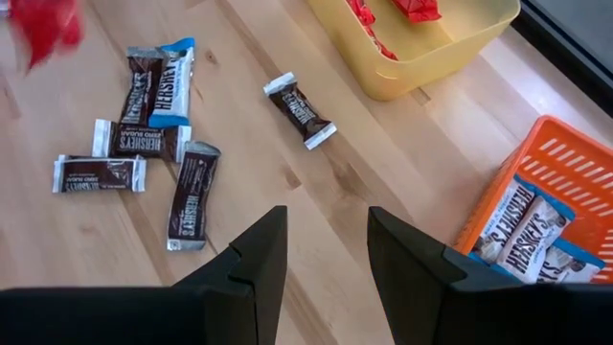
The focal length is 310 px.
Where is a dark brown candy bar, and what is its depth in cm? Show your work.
Position in the image: (196, 173)
Endpoints: (183, 251), (202, 142)
Size in pixels = sqrt((202 - 183)^2 + (251 - 142)^2) = 111 px
Actual size: about 8.8 cm
Distance from the camera = focal length * actual size / size in pixels = 310 * 8.8 / 111 = 24.6 cm
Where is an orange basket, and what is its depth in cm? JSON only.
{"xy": [560, 161], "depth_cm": 23.2}
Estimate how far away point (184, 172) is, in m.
0.251
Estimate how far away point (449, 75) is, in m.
0.295
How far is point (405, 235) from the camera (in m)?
0.082
